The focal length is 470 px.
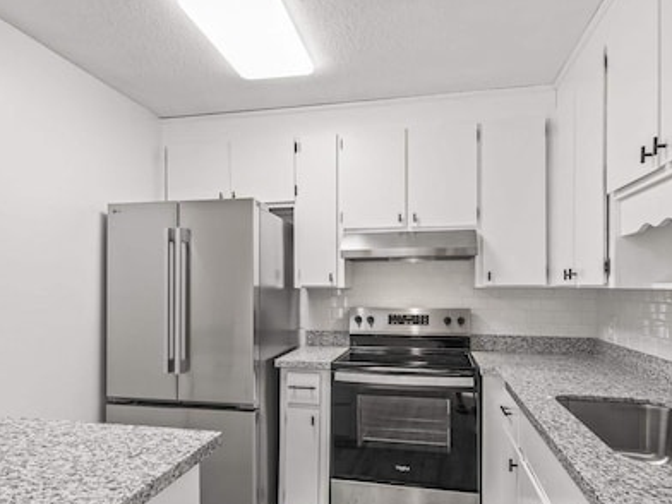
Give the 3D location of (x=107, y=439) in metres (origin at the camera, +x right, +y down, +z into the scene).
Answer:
(-0.57, 0.47, 1.12)

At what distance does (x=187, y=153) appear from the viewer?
10.6ft

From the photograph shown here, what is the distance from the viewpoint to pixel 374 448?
2458 millimetres

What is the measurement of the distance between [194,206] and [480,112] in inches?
70.7

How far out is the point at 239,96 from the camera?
2.97 meters

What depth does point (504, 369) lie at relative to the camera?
2271mm

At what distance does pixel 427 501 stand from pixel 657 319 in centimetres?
140

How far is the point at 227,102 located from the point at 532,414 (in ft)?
8.24

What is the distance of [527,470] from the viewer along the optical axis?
1.62m

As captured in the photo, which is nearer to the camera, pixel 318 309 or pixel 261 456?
pixel 261 456

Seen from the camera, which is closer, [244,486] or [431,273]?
[244,486]

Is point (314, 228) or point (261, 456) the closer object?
point (261, 456)

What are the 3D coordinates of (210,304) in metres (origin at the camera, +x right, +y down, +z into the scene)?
(-0.68, 0.29, 2.49)

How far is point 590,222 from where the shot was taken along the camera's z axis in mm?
2137

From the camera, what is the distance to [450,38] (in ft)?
7.72

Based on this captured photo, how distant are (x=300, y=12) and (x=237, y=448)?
212 cm

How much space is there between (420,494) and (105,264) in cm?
216

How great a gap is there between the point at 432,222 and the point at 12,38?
2298 mm

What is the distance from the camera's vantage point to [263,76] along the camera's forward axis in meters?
2.58

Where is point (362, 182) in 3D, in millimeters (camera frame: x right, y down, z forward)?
(161, -421, 2975)

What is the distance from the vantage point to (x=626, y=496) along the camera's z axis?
90cm
